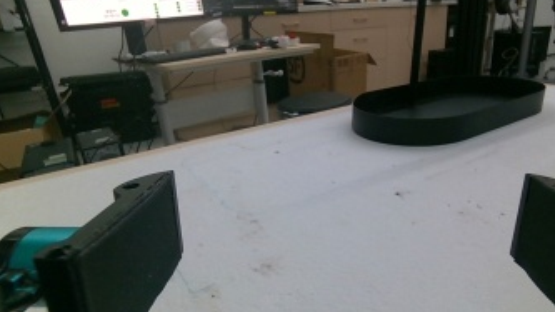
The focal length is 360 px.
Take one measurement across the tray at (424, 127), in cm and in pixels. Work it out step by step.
True span ≈ 25.2 cm
Edge pixels: (351, 123), (542, 99)
Apparent span = √((542 - 351)² + (123 - 99)²) = 193 px
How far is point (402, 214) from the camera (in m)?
0.273
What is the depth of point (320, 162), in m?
0.384
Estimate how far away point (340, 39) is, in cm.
254.2
